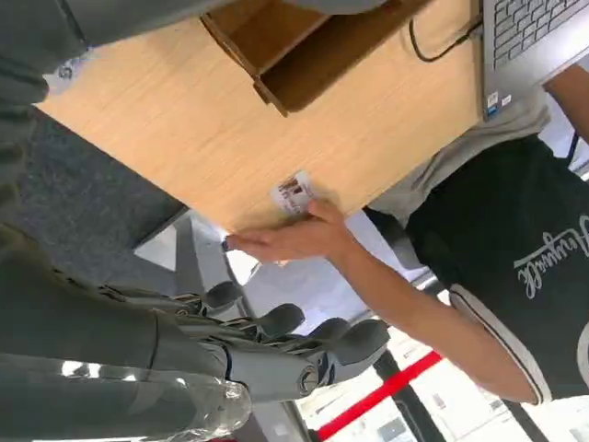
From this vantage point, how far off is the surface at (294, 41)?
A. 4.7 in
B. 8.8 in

B. 8.8 in

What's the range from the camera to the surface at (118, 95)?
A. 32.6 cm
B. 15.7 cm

A. 32.6 cm

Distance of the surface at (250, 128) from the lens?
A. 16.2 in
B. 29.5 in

A. 16.2 in

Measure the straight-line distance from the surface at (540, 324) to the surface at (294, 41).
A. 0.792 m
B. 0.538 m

B. 0.538 m

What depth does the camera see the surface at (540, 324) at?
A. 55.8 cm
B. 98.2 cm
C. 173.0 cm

A. 55.8 cm

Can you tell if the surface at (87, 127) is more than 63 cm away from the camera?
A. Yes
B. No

B. No

